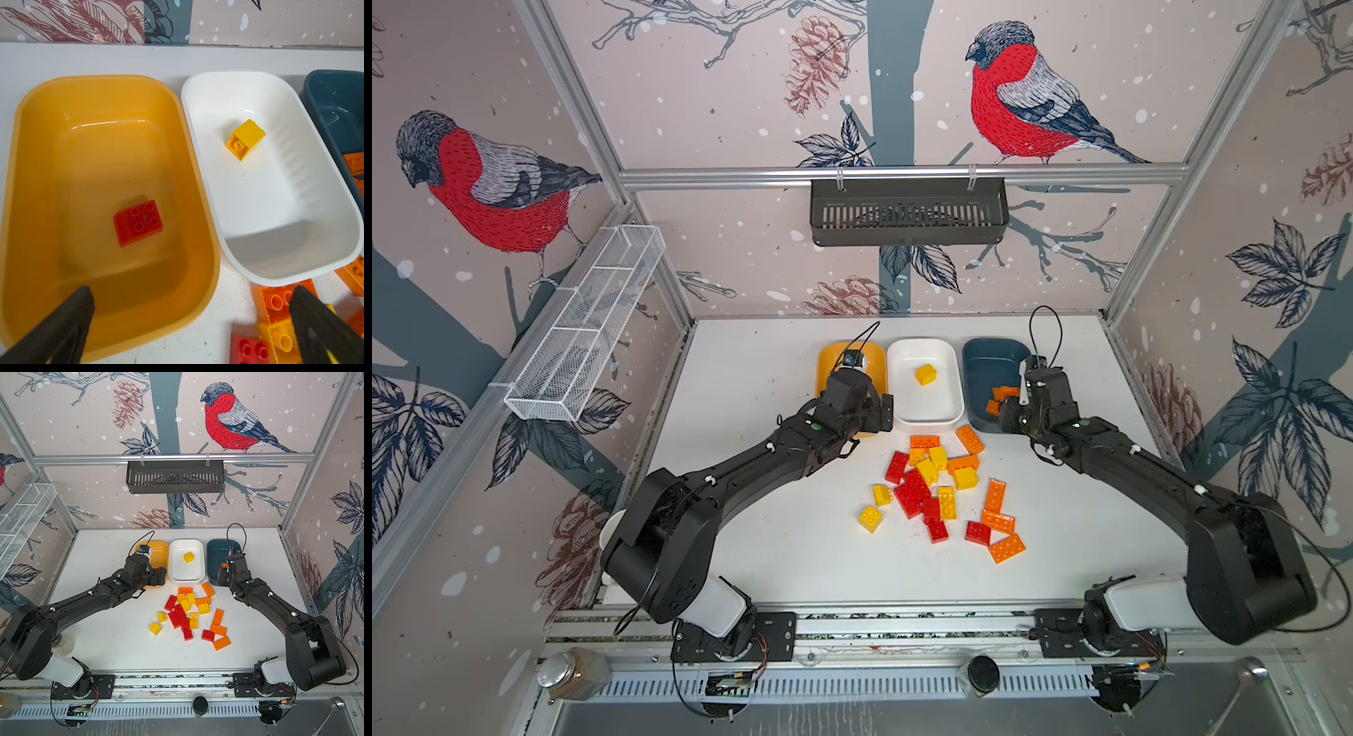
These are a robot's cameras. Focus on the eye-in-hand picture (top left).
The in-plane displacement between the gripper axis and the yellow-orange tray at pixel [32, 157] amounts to 15.4 centimeters to the left and 1.5 centimeters up.
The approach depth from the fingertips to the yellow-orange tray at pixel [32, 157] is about 12.4 centimeters.
